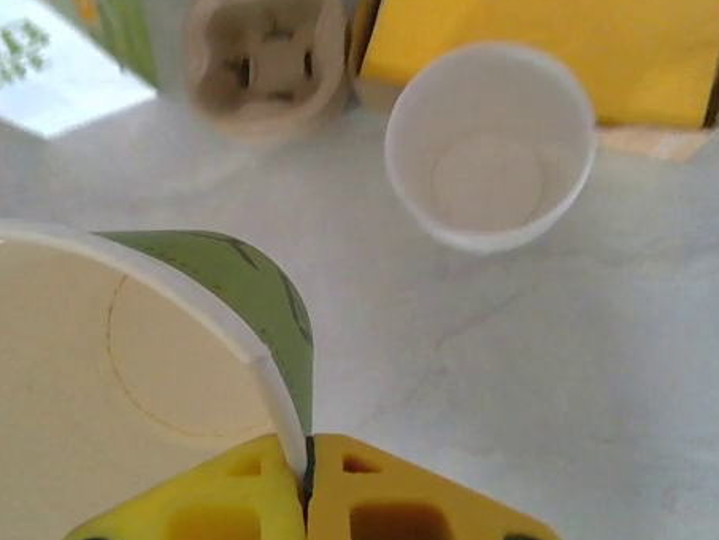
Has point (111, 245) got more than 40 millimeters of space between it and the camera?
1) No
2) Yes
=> 2)
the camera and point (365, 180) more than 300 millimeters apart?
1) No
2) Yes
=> 2)
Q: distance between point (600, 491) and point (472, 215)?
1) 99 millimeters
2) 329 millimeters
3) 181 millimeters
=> 3)
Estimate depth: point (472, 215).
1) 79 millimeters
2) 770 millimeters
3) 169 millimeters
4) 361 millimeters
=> 4)
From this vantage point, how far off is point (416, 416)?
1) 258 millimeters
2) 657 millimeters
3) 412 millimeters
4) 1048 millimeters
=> 3)
